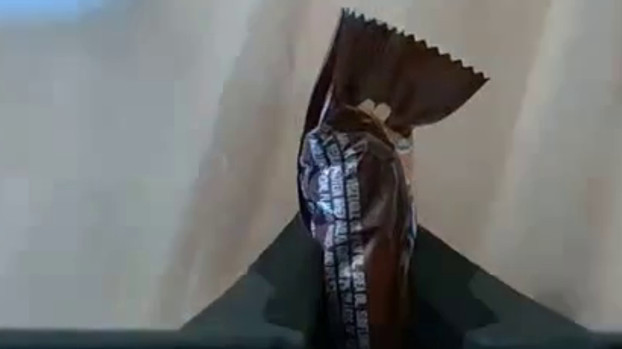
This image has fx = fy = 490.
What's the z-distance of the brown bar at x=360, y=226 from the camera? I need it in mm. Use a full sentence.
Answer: The estimated depth of the brown bar at x=360, y=226 from the camera is 75 millimetres.
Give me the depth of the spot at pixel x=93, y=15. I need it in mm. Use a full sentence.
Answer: The estimated depth of the spot at pixel x=93, y=15 from the camera is 135 millimetres.
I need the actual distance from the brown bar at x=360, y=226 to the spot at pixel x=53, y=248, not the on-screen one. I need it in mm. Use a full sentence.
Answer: distance from the brown bar at x=360, y=226 to the spot at pixel x=53, y=248 is roughly 102 millimetres
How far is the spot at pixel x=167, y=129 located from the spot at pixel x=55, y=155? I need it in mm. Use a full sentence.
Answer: The actual distance between the spot at pixel x=167, y=129 and the spot at pixel x=55, y=155 is close to 32 millimetres.
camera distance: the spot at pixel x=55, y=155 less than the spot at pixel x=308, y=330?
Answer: no
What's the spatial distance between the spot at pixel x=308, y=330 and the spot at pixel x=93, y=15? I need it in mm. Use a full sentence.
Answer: Measured in 3D, the distance from the spot at pixel x=308, y=330 to the spot at pixel x=93, y=15 is 117 millimetres.
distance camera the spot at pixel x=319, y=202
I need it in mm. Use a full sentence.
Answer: The spot at pixel x=319, y=202 is at a depth of 77 millimetres.
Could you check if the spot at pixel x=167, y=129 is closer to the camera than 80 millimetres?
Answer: no
